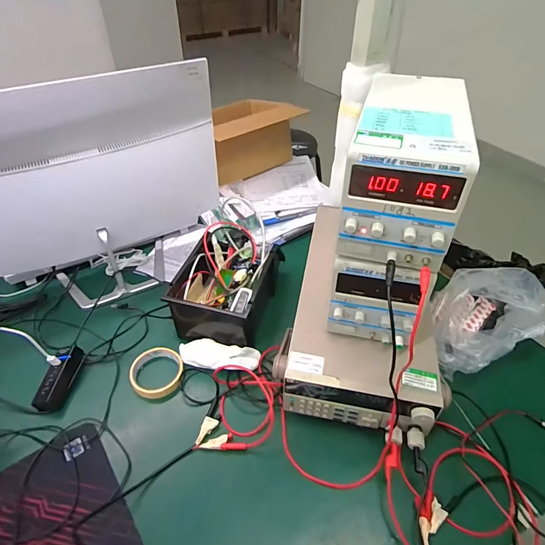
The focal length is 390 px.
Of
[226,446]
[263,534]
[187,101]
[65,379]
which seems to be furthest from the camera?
[187,101]

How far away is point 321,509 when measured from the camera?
1.728ft

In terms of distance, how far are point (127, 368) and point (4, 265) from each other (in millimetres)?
402

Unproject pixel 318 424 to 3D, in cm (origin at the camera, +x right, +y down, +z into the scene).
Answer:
(7.1, 23.6, 61.1)

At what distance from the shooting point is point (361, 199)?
16.99 inches

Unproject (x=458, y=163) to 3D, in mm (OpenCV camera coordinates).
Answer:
(182, -107, 379)

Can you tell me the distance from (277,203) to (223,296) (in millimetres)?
387

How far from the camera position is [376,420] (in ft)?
1.879

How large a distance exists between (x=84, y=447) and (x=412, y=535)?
47.1cm

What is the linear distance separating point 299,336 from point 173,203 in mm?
456

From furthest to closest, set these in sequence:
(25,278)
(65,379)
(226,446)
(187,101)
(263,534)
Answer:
(25,278), (187,101), (65,379), (226,446), (263,534)

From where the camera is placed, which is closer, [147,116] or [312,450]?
[312,450]

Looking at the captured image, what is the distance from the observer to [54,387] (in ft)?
2.074

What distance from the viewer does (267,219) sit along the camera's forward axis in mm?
972

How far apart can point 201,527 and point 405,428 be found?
0.310m

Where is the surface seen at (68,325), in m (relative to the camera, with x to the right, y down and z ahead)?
(-0.408, 0.105, 0.762)

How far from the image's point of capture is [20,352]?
0.726 metres

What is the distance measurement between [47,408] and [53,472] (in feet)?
0.338

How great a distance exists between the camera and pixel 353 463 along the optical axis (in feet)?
1.854

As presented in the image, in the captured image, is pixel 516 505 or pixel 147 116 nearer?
pixel 516 505

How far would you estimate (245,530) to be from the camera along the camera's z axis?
508 millimetres

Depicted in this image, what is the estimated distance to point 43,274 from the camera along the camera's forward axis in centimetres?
86.1
